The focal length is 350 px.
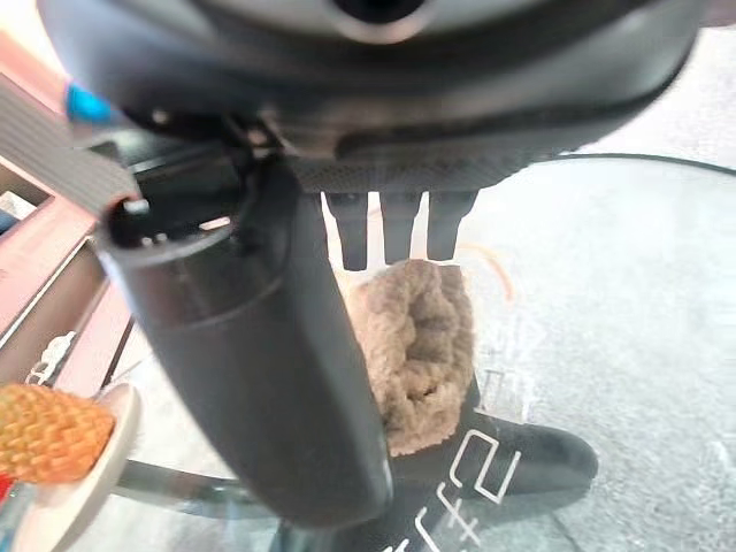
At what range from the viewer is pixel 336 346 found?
2.70 inches

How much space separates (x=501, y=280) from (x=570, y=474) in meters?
0.09

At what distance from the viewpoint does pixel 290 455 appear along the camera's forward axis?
0.235 feet

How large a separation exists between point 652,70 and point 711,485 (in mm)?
165

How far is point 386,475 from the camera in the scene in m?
0.09

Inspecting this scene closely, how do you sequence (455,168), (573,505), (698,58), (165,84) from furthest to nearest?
(698,58), (573,505), (455,168), (165,84)

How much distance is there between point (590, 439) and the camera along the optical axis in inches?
5.00

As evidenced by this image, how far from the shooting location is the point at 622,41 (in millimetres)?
41

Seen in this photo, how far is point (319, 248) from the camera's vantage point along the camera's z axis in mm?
64

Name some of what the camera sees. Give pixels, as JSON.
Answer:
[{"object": "cloth", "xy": [420, 346]}]

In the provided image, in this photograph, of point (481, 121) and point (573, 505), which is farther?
point (573, 505)

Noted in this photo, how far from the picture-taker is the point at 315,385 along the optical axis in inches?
2.62

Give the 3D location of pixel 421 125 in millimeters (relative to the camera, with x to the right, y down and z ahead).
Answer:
(8, -25, 54)

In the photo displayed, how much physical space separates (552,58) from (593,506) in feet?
0.46

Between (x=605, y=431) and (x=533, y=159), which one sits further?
(x=605, y=431)

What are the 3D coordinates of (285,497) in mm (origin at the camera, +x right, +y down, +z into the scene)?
(-18, 47, 77)

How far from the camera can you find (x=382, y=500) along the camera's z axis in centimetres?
9.0
